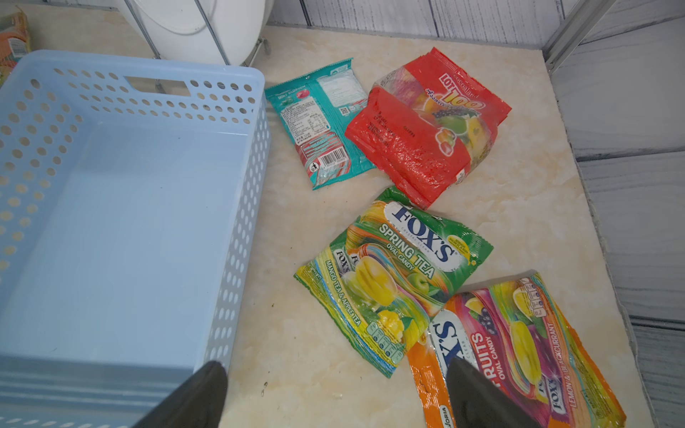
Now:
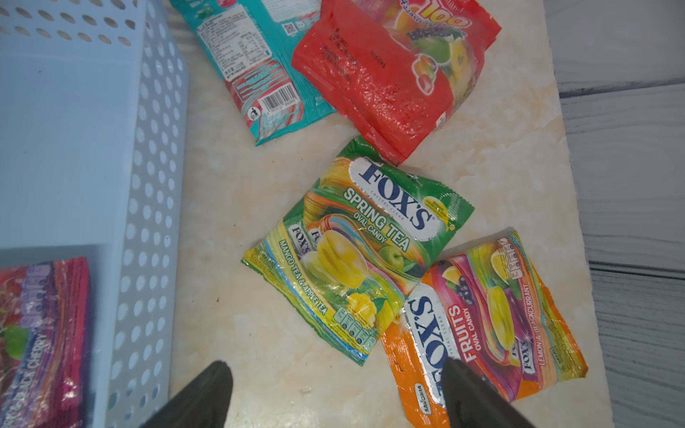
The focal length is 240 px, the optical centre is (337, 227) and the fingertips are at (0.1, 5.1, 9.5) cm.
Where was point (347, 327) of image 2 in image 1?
[377, 340]
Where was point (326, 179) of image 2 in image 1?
[365, 216]
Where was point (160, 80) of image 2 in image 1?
[257, 144]
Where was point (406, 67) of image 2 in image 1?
[431, 137]
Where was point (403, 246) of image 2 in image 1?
[428, 274]
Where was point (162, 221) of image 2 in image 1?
[245, 239]
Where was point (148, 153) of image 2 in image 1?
[246, 190]
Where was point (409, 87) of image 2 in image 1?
[433, 151]
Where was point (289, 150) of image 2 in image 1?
[337, 194]
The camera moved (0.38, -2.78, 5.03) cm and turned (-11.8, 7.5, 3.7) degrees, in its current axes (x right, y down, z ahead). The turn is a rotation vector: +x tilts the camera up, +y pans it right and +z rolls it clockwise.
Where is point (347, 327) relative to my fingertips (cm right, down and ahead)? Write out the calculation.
Same point in image 1: (377, 340)
Lens distortion: small
Without the rotation = (377, 340) rotated by (11.8, -7.5, -3.7) degrees = (349, 282)
Disparity in y = 282 - 327 = -45 px
Pixels from centre = 282 - 227 = 55 px
Depth = (focal length * move down - pixels from centre * move ahead) / disparity = (240 * (-2.78) - 55 * 5.03) / (-45) = (-667.2 - 276.65) / (-45) = -943.85 / (-45) = 21.0 cm
Right of the camera: about 0.9 cm
Down from the camera: about 8.1 cm
From the fingertips = (right, down, depth) - fingertips = (0.9, 8.1, 21.0) - (0.1, 5.1, 9.5) = (0.8, 3.0, 11.5) cm
Between the fingers? no
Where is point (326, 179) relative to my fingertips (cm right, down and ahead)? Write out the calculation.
Same point in image 1: (365, 216)
Lens distortion: small, but non-square pixels can throw off triangulation
Depth: about 21.7 cm
Right of the camera: about -1.0 cm
Down from the camera: about -4.1 cm
From the fingertips = (right, down, depth) - fingertips = (-1.0, -4.1, 21.7) - (0.1, 5.1, 9.5) = (-1.1, -9.2, 12.2) cm
Between the fingers? no
